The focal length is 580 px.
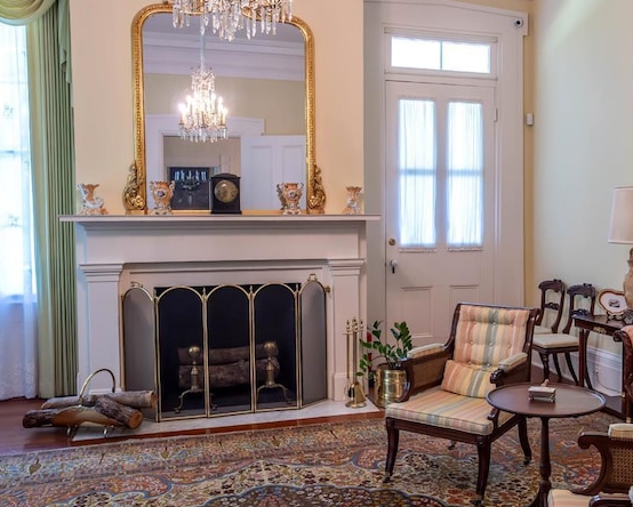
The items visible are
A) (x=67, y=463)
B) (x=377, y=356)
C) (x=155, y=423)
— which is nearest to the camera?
(x=67, y=463)

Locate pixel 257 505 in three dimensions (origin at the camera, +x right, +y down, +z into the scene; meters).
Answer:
(-0.28, 1.19, 2.71)

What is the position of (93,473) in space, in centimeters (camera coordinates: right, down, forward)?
(-120, 118, 311)

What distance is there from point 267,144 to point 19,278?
7.20ft

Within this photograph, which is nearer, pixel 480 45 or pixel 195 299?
pixel 195 299

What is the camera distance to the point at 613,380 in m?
4.29

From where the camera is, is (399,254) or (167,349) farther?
(399,254)

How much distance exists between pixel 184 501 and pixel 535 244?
387cm

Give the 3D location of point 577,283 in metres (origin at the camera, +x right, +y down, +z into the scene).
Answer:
(2.15, 0.25, 4.72)

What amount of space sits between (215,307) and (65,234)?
53.1 inches

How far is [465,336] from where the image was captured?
3.44 metres

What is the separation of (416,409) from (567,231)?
2699 mm

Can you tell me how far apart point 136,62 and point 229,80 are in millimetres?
623

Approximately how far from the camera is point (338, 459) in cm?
323

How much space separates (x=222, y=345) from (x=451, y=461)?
1803 millimetres

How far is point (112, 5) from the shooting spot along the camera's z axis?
3.89m

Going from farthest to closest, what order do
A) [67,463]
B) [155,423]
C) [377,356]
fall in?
1. [377,356]
2. [155,423]
3. [67,463]

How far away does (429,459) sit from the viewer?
319 centimetres

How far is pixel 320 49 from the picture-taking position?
422 centimetres

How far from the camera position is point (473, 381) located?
3168 mm

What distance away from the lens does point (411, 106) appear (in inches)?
198

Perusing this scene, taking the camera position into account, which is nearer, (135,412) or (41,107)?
(135,412)

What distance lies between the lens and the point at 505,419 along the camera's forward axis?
113 inches
